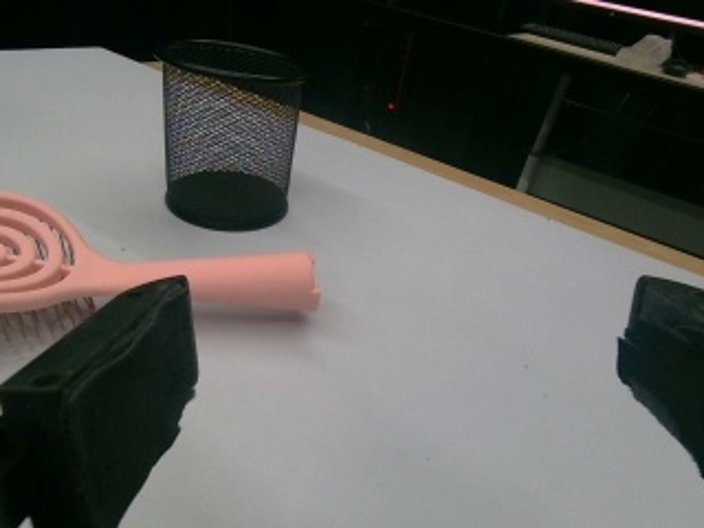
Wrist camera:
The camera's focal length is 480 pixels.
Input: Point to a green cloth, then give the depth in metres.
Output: I don't see the green cloth anywhere in the frame.
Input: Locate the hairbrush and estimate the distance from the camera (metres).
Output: <69, 258>, 0.212 m
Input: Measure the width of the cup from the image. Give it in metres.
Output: 0.077 m
